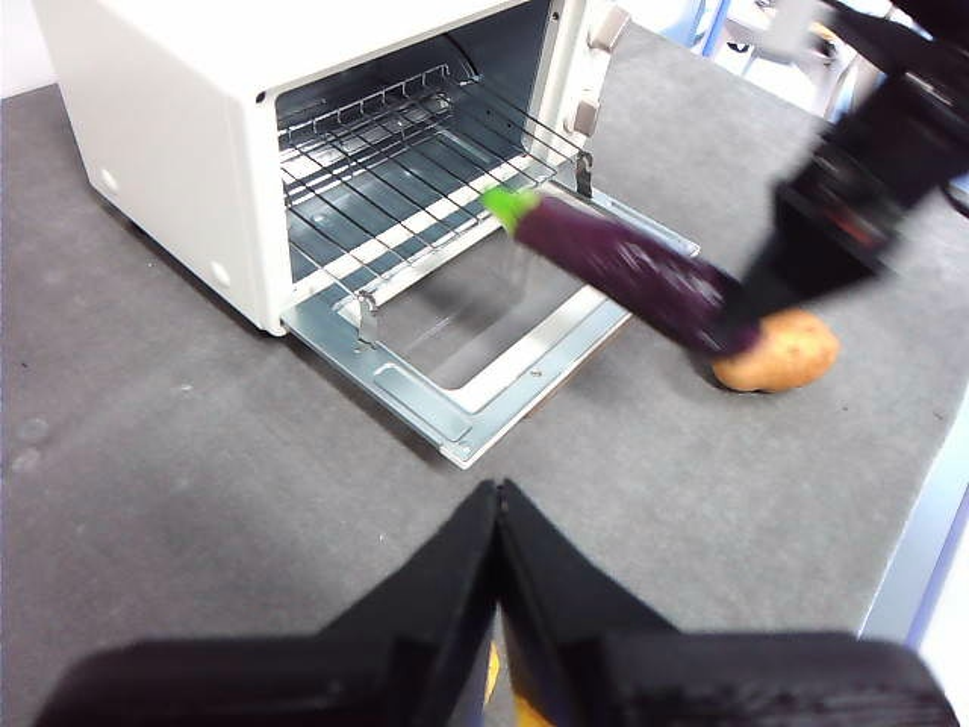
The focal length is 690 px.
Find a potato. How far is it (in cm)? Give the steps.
Location: (775, 350)
Edge pixels: (740, 391), (823, 323)
Span in pixels = sqrt((823 - 740)**2 + (391 - 323)**2) = 107 px
Actual span ~ 7.8 cm
Depth = focal length * actual span / span in pixels = 690 * 7.8 / 107 = 50.3 cm
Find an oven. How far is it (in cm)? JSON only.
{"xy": [305, 137], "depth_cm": 57.8}
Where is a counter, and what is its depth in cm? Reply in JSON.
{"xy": [180, 483], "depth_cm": 40.5}
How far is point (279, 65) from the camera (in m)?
0.33
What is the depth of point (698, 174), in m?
0.71
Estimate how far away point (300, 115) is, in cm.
57.3
